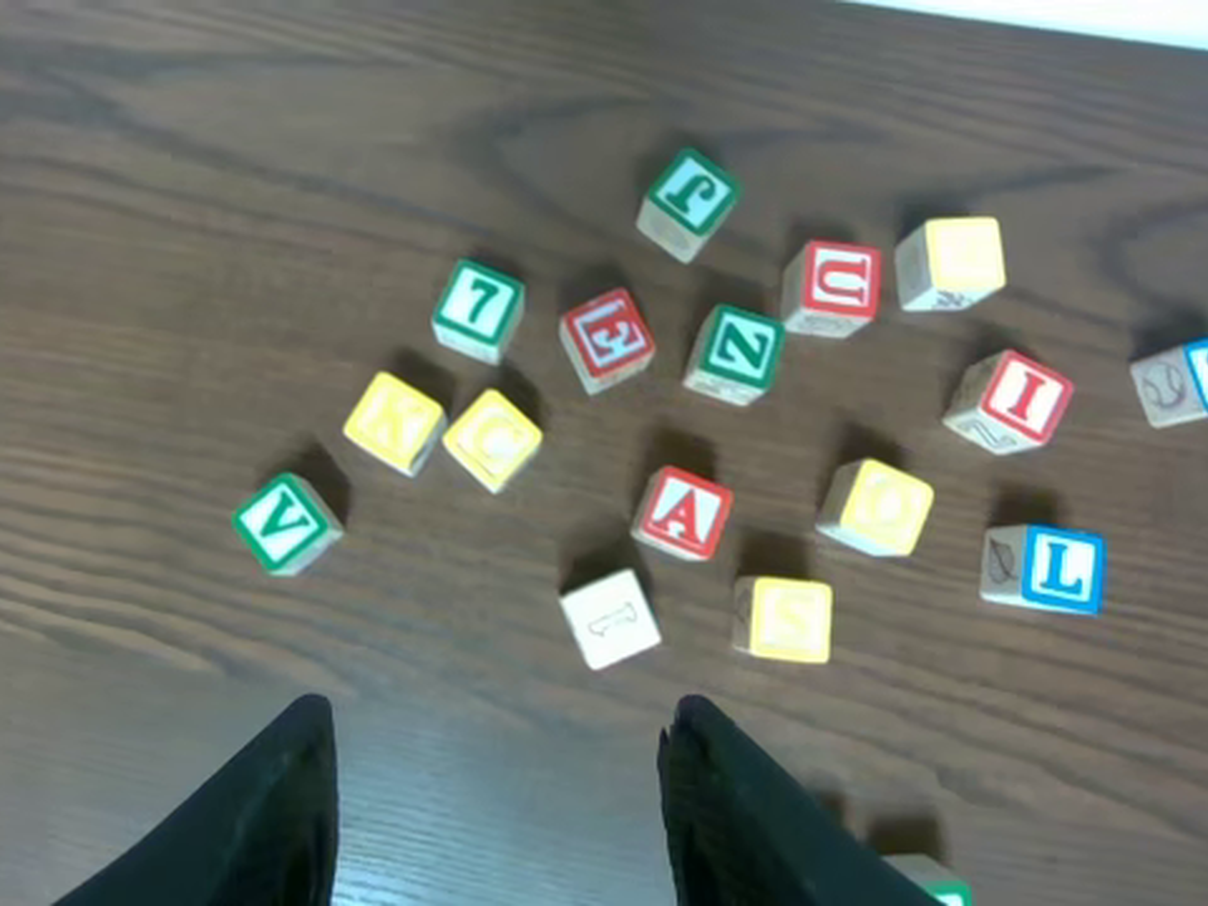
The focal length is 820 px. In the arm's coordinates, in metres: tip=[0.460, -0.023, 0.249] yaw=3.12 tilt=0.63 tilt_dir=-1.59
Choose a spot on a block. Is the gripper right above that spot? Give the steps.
Block: pixel (877, 504)
Spot straight below the gripper: (492, 638)
Offset right in the picture ≈ 0.151 m
Offset up in the picture ≈ 0.054 m
Picture right, in the arm's axes = (cos(yaw), sin(yaw)) = (cos(3.12), sin(3.12)) = (-1.000, 0.022)
Picture up, in the arm's axes = (-sin(yaw), cos(yaw)) = (-0.022, -1.000)
Move = offset right × picture right + offset up × picture up = 0.151 × (-1.000, 0.022) + 0.054 × (-0.022, -1.000) = (-0.152, -0.051) m
Target = tip + move = (0.460, -0.023) + (-0.152, -0.051) = (0.308, -0.074) m
Distance to move = √((-0.152)² + (-0.051)²) = 0.160 m
Lined up (within 0.02 m)? 0.160 ≥ 0.02, so no
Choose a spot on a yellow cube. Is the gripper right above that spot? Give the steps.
Yellow cube: pixel (492, 441)
Spot straight below the gripper: (492, 638)
Offset right in the picture ≈ -0.001 m
Offset up in the picture ≈ 0.078 m
Picture right, in the arm's axes = (cos(yaw), sin(yaw)) = (cos(3.12), sin(3.12)) = (-1.000, 0.022)
Picture up, in the arm's axes = (-sin(yaw), cos(yaw)) = (-0.022, -1.000)
Move = offset right × picture right + offset up × picture up = -0.001 × (-1.000, 0.022) + 0.078 × (-0.022, -1.000) = (-0.001, -0.078) m
Target = tip + move = (0.460, -0.023) + (-0.001, -0.078) = (0.459, -0.101) m
Distance to move = √((-0.001)² + (-0.078)²) = 0.078 m
Lined up (within 0.02 m)? 0.078 ≥ 0.02, so no
